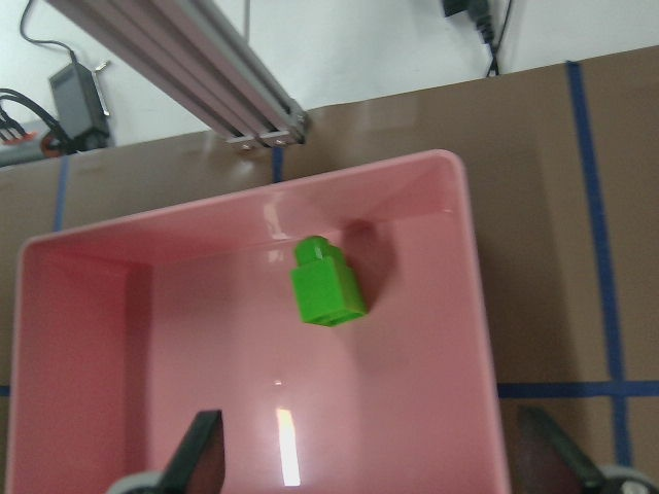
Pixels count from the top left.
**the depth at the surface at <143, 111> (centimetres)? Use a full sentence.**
The distance between the lens and the surface at <143, 111> is 58.0cm.

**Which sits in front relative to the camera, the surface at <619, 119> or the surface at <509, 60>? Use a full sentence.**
Between the surface at <619, 119> and the surface at <509, 60>, the one closer to the camera is the surface at <619, 119>.

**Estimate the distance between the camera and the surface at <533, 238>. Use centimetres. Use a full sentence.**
In this image, the depth of the surface at <533, 238> is roughly 34.5cm.

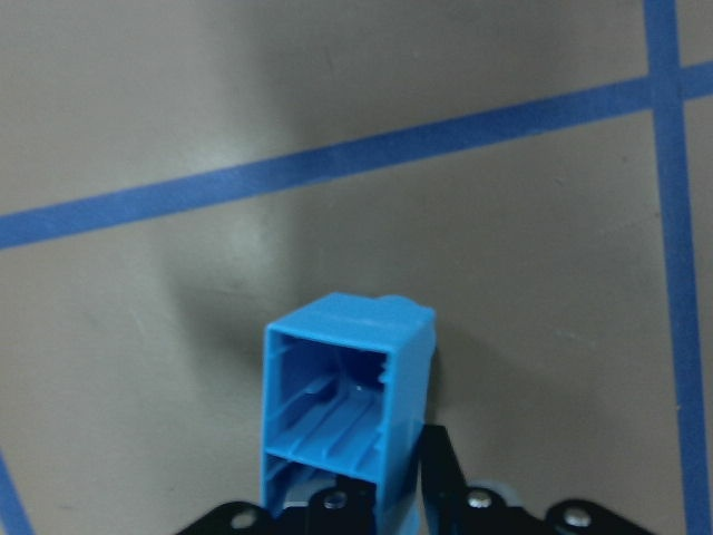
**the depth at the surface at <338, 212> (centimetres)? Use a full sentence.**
The distance between the lens and the surface at <338, 212> is 16.0cm.

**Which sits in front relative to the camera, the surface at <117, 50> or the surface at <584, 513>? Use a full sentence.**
Between the surface at <117, 50> and the surface at <584, 513>, the one closer to the camera is the surface at <584, 513>.

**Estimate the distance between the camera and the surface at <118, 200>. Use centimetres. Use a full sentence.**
In this image, the depth of the surface at <118, 200> is roughly 15.6cm.

